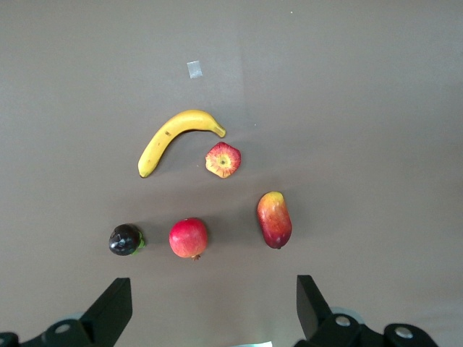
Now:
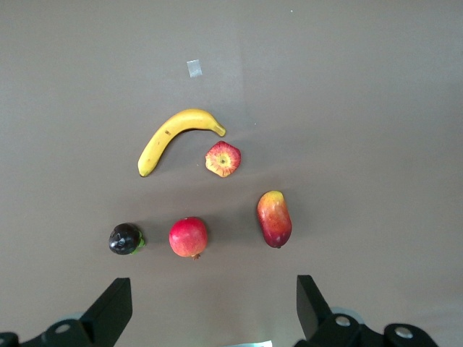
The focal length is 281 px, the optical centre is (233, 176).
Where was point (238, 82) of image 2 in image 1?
[238, 83]
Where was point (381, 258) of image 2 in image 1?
[381, 258]
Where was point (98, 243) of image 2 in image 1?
[98, 244]
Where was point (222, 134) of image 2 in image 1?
[222, 134]
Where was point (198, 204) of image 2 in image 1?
[198, 205]
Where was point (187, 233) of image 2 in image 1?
[187, 233]
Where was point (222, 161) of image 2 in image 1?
[222, 162]
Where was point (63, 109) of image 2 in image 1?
[63, 110]
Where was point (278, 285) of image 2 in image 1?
[278, 286]
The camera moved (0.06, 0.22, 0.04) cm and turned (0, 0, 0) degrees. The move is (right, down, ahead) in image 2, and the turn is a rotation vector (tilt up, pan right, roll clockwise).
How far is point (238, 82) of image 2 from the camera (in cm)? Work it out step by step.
Match in image 1: (238, 83)
Lens distortion: small
Corrected for the turn = (238, 83) rotated by (0, 0, 0) degrees = (238, 83)
Shift in y = 83 - 82 = 1 px, too small to triangulate
Estimated depth ≈ 55.6 cm
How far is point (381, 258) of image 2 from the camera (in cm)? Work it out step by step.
Match in image 1: (381, 258)
Lens distortion: small
Corrected for the turn = (381, 258) rotated by (0, 0, 0) degrees = (381, 258)
Shift in x = 381 - 381 = 0 px, too small to triangulate
Estimated depth ≈ 65.2 cm
